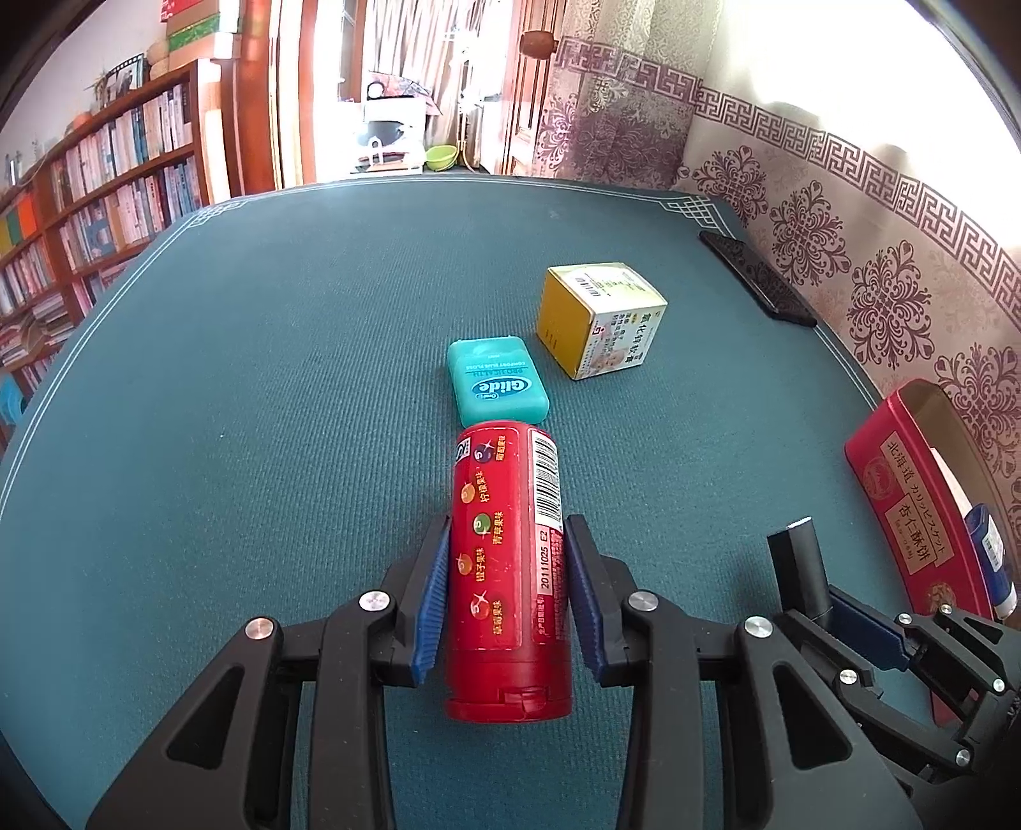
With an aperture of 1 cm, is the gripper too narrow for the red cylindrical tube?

yes

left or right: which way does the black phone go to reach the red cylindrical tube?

left

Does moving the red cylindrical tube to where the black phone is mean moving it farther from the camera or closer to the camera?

farther

